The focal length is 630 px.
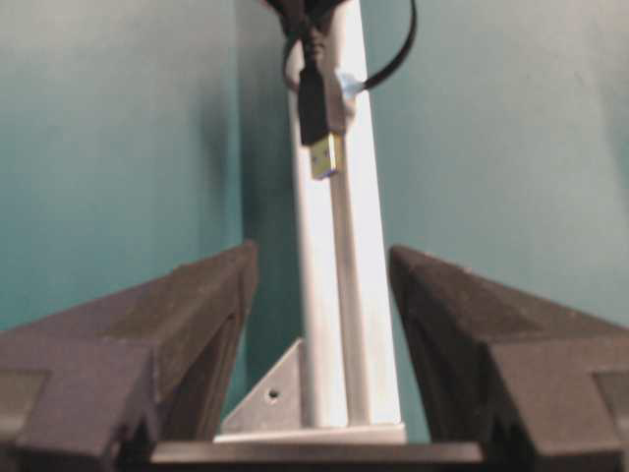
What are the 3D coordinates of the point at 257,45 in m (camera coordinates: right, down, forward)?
(-0.021, -0.083, 0.278)

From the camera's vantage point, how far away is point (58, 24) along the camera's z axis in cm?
27.5

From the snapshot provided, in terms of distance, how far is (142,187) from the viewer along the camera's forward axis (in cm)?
25.4

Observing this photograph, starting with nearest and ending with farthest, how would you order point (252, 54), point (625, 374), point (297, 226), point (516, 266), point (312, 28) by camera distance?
point (625, 374) → point (312, 28) → point (297, 226) → point (516, 266) → point (252, 54)

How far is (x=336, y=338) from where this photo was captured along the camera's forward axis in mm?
213

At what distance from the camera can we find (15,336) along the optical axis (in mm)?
80

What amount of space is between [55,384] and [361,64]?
198 millimetres

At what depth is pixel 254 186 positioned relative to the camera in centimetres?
25.8

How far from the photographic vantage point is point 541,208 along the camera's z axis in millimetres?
262

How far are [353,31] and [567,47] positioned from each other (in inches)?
4.32

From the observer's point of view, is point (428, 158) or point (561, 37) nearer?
point (428, 158)

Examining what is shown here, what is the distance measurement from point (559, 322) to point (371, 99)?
0.656 ft

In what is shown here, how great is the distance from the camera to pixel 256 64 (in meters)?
0.275

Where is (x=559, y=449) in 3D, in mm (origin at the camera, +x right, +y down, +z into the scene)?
(26, 22, 63)

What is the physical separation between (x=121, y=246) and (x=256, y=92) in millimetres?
87

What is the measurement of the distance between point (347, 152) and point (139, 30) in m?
0.116

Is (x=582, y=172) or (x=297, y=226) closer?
(x=297, y=226)

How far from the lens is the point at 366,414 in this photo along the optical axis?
8.13 inches

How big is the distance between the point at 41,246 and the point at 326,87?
12.9 centimetres

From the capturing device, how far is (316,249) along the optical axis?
223mm

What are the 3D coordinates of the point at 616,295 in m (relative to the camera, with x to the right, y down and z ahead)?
(0.127, 0.026, 0.252)

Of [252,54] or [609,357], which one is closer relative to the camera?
[609,357]

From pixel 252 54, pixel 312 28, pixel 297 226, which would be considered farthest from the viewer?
pixel 252 54
